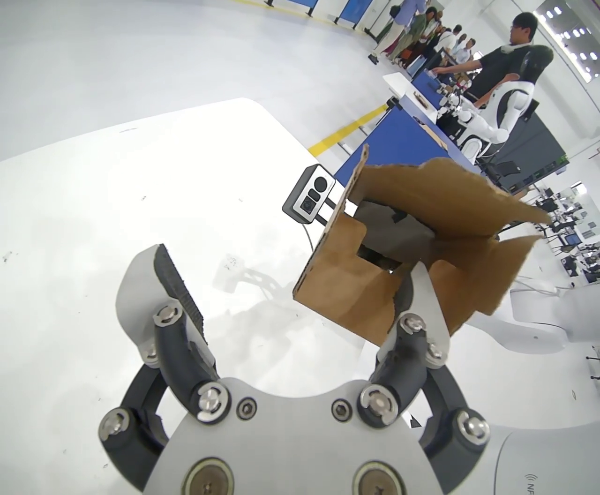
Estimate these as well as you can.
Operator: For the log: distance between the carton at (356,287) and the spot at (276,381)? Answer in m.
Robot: 0.246
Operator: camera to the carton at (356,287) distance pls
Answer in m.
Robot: 0.144
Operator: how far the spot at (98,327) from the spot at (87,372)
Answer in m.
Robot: 0.048
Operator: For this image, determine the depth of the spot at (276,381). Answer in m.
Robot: 0.318
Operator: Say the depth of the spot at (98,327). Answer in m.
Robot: 0.247
